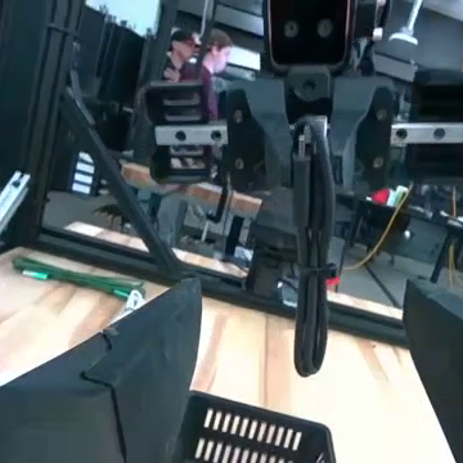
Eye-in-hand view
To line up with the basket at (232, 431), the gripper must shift left.
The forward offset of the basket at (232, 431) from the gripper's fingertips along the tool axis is 142 millimeters.
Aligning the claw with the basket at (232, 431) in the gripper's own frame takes 40 millimeters to the left and 196 millimeters down.
